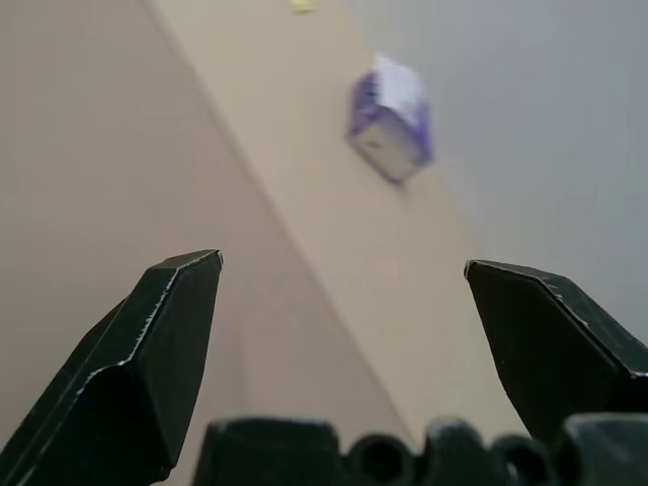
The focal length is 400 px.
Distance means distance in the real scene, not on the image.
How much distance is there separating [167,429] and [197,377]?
0.050 feet

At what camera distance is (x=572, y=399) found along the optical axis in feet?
0.212

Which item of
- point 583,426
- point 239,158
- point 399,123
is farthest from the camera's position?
point 399,123

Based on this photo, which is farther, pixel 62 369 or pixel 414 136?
pixel 414 136

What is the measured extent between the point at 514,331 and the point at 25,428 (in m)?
0.083

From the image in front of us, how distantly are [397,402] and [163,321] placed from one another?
0.306m

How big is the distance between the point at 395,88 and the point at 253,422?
47.8cm

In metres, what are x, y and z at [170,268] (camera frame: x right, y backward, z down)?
(-0.028, -0.074, 0.005)

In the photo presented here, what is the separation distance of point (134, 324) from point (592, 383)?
2.81 inches

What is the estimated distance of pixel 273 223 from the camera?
0.309m

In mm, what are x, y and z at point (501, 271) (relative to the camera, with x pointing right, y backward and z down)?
(39, -85, 6)

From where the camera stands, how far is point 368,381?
31.6cm

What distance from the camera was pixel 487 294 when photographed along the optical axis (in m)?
0.092

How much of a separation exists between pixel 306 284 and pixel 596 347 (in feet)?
0.839

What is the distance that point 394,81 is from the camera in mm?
484

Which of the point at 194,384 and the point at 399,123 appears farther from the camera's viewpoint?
the point at 399,123

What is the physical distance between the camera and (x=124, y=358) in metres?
0.057

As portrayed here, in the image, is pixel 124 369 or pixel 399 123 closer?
pixel 124 369

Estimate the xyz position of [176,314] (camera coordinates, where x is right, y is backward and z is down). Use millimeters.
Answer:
(-25, -70, 12)

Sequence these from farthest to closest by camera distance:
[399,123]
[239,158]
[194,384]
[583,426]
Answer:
1. [399,123]
2. [239,158]
3. [194,384]
4. [583,426]

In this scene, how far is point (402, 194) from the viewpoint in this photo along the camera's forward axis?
0.511 m

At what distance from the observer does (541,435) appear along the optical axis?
7.2cm

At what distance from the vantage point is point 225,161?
0.978ft
